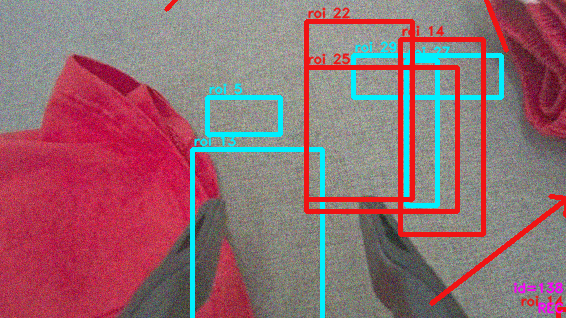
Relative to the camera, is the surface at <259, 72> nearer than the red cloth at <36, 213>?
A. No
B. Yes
A
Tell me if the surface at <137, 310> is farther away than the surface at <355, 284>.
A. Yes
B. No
B
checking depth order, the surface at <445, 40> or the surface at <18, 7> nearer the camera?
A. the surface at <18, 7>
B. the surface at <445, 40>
B
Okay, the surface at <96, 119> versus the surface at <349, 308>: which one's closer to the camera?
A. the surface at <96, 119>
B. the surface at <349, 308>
B
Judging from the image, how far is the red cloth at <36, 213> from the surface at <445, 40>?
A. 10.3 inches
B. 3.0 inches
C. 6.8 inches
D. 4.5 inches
A
